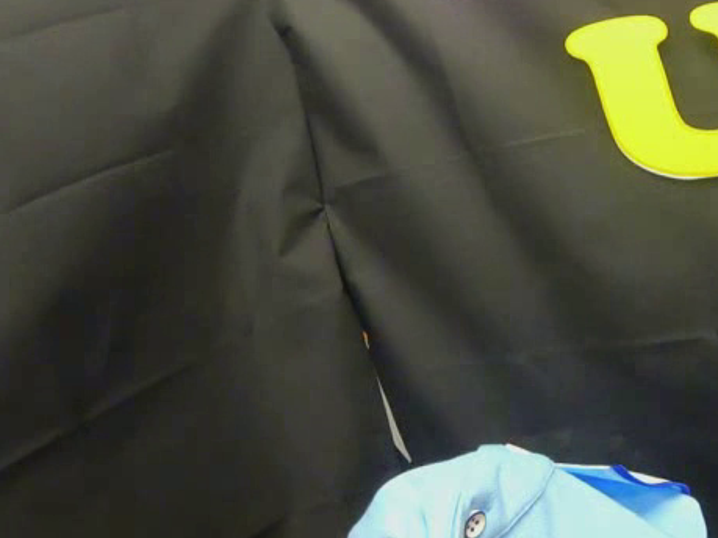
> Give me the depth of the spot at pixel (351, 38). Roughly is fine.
84cm
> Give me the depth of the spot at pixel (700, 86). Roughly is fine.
58cm
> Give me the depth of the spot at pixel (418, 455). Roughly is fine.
90cm
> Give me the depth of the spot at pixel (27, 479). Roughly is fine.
55cm
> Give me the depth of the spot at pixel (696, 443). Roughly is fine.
65cm
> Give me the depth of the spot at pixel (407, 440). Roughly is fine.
90cm
